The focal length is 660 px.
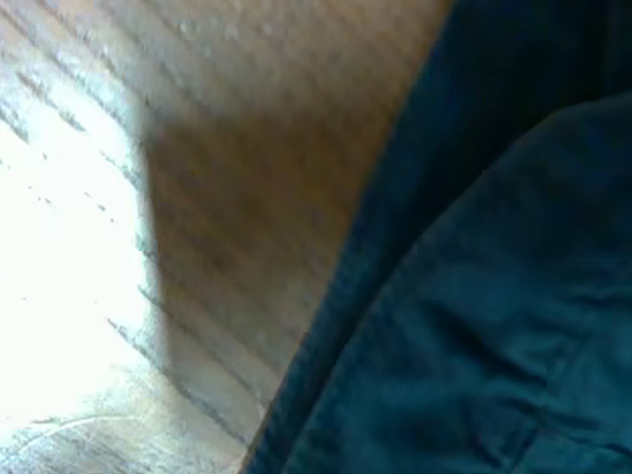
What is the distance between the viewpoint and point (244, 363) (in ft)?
0.447

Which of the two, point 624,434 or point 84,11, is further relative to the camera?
point 624,434

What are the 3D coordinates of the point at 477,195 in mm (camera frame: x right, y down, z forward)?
(32, -8, 129)

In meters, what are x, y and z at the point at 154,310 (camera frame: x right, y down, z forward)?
(-0.030, 0.014, 0.132)

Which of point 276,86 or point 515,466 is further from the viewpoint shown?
point 515,466

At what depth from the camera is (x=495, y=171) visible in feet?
0.418

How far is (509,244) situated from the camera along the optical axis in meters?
0.131

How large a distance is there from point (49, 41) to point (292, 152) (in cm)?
4.3

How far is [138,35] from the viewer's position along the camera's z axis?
11.9cm

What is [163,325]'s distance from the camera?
0.133m

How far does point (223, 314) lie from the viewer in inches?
5.25

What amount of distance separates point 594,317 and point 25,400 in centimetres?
11.7

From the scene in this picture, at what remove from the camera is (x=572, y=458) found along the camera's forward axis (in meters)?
0.142

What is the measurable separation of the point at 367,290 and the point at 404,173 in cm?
2.5

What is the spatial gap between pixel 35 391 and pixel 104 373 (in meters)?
0.013

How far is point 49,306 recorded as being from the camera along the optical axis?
131 millimetres

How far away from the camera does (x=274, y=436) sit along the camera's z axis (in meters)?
0.141

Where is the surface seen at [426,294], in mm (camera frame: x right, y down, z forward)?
(23, 12, 134)

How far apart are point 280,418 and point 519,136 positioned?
3.00 inches

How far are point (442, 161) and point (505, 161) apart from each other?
13 millimetres
